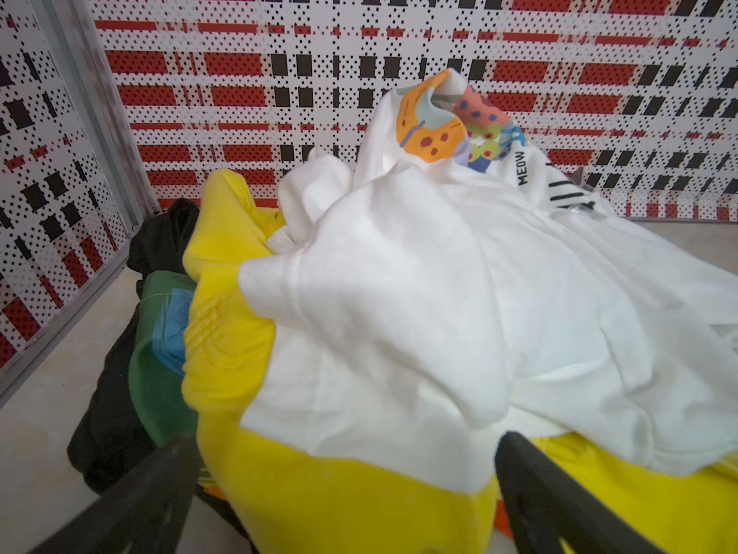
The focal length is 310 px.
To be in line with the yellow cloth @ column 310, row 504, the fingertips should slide 1 cm to the left.
